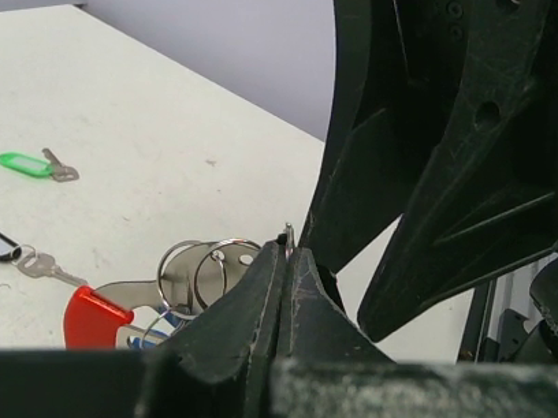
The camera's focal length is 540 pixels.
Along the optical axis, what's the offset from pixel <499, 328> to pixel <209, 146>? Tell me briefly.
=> Roughly 10.3 cm.
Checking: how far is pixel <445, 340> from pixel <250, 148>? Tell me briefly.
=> Just about 31.6 cm.
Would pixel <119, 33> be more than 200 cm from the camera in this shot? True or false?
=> False
